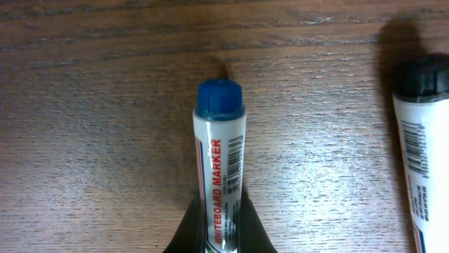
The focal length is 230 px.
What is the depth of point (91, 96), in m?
0.08
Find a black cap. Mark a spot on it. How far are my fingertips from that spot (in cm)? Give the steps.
Where the fingertips would meet: at (222, 209), depth ~ 9.5 cm
Black cap: at (423, 80), depth ~ 6.1 cm
Forward = object depth - fingertip depth = 6.1 - 9.5 = -3.4 cm
Right of the fingertips ~ 5.5 cm
Down from the fingertips ~ -4.7 cm
Total distance = sqrt(forward**2 + right**2 + down**2) = sqrt((-3.4)**2 + 5.5**2 + (-4.7)**2) = 8.0 cm
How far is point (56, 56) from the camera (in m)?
0.07
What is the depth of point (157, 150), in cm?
8.6
